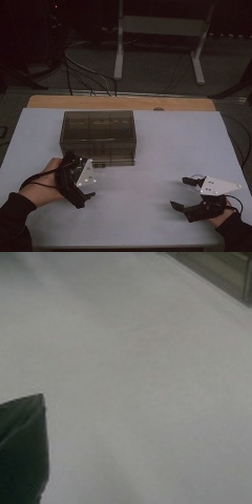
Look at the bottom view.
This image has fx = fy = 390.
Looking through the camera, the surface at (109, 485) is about 168 millimeters away.
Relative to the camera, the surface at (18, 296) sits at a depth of 284 millimeters.
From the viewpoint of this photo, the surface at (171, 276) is 287 millimeters away.
